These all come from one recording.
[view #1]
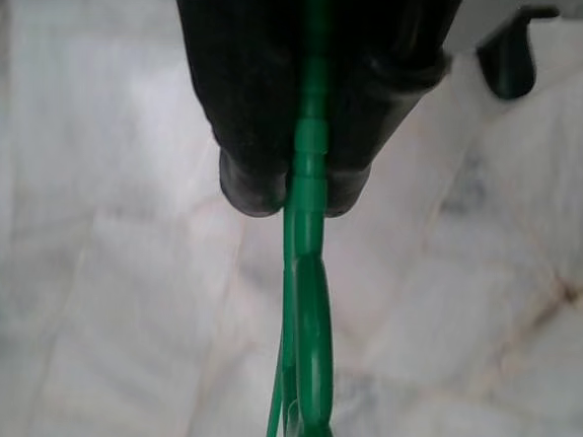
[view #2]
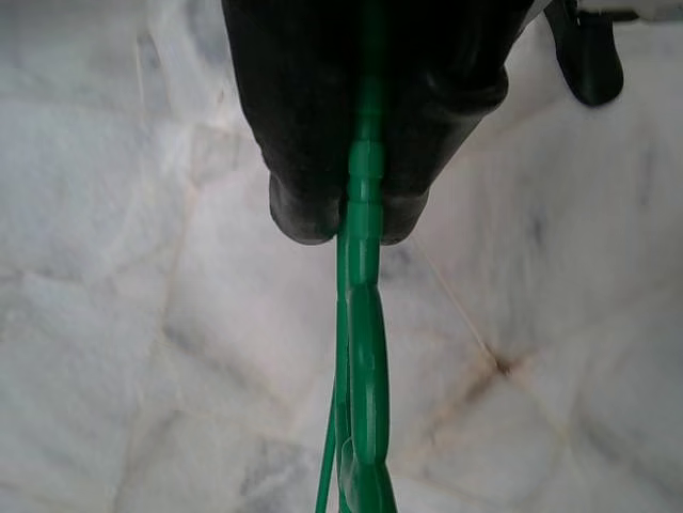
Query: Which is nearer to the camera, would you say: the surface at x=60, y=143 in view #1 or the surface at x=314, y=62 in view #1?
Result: The surface at x=314, y=62 in view #1.
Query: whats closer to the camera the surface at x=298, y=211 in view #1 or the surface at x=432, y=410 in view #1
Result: The surface at x=298, y=211 in view #1.
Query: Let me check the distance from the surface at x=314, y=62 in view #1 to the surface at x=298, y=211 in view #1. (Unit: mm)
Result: 25 mm.
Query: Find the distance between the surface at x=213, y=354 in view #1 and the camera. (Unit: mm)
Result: 678 mm.
